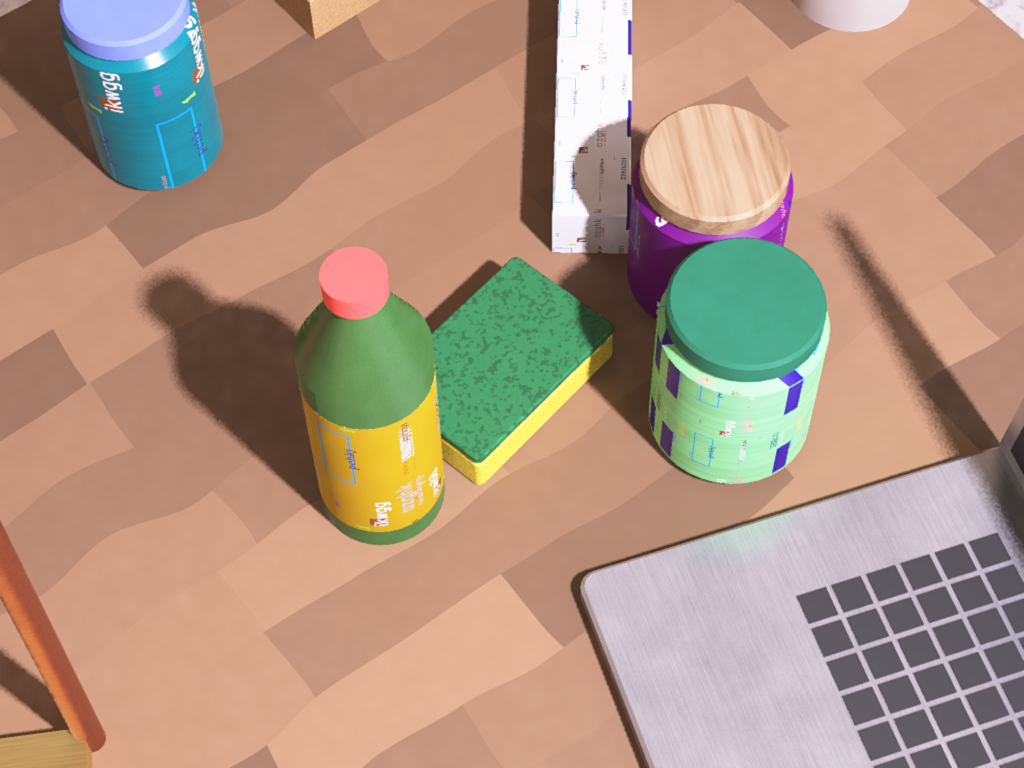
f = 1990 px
Distance from camera: which is greater, the bottle @ (370, 403) or the spot at pixel (500, 26)?
the spot at pixel (500, 26)
Would you say the sponge @ (511, 365) sits under 2 meters away from the camera? Yes or no?
yes
How far does the camera sit from the jar @ (703, 191)?
1.017 meters
Could you tell me how far apart the sponge @ (511, 365) and the bottle @ (370, 403) really are?
0.156 meters
